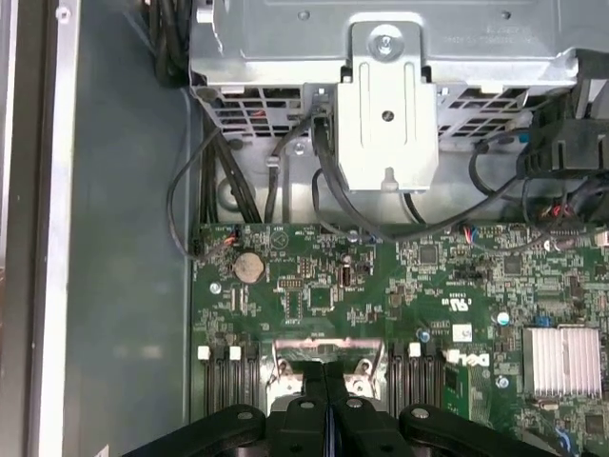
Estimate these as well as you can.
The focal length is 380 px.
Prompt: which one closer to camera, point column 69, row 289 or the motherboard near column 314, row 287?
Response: point column 69, row 289

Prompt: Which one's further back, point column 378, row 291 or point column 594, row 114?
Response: point column 378, row 291

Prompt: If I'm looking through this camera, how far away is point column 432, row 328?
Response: 0.255 meters

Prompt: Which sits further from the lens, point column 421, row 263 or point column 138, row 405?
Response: point column 421, row 263

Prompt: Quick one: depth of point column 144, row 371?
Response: 0.189 meters

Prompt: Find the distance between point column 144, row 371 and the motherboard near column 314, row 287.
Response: 0.117 meters

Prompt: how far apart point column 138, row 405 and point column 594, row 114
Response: 0.267 meters

